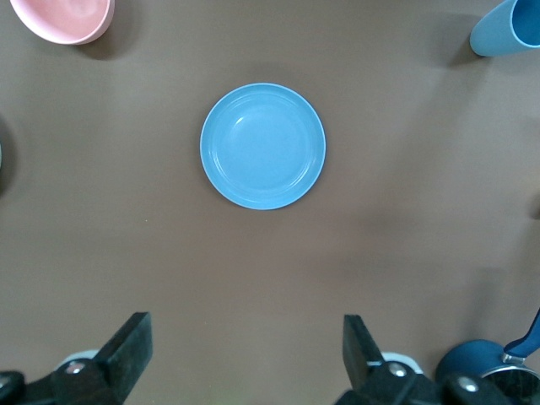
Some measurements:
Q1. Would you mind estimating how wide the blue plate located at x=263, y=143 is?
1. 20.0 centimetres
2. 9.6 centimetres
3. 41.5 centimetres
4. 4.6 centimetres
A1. 1.

